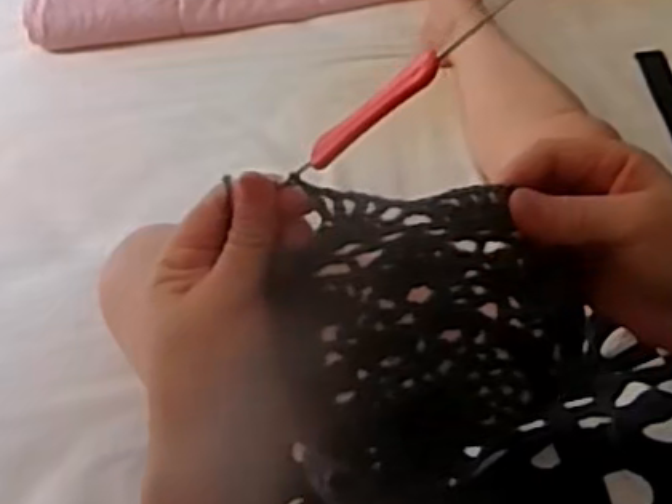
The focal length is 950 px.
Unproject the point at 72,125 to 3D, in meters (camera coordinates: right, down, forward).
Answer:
(-0.293, -0.144, 1.132)

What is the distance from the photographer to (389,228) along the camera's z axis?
1.200ft

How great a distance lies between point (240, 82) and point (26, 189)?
10.81 inches

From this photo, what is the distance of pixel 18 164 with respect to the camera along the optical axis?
1096 millimetres

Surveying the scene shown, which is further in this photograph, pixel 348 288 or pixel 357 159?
pixel 357 159

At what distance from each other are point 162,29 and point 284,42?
15.4 centimetres

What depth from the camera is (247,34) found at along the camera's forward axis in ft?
4.110

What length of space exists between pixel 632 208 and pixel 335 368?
134 mm

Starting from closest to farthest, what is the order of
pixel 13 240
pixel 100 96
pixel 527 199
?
pixel 527 199 < pixel 13 240 < pixel 100 96

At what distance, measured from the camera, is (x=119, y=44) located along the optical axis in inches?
49.11

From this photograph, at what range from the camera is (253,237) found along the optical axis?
37.0cm

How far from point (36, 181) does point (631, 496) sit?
827 mm

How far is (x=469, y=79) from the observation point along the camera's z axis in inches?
38.94

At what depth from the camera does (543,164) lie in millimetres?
369

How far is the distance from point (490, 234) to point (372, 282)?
4.9 cm

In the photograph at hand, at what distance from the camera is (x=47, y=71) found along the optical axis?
1.236 meters

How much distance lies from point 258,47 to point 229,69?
0.186ft

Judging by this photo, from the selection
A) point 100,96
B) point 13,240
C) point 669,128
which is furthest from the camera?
point 100,96

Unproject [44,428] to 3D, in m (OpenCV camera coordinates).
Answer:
(-0.221, 0.135, 0.776)

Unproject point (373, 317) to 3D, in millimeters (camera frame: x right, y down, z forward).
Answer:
(15, 25, 370)

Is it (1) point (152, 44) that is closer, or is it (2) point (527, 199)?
(2) point (527, 199)

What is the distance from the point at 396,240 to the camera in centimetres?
36.7

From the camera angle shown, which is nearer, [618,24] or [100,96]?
[618,24]
